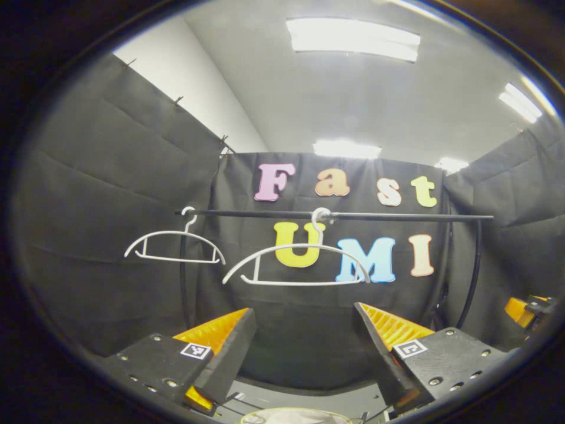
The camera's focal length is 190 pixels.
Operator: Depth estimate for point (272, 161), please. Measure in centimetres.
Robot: Estimated at 154.1 cm.
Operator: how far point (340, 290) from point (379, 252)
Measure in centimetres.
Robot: 36.3 cm or so.
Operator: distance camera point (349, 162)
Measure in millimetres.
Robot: About 1257 mm.
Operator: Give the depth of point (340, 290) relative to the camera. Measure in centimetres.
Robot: Depth: 101.3 cm.
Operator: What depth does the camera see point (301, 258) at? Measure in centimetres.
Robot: Somewhere near 117.2 cm.
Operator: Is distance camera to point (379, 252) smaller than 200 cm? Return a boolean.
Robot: True
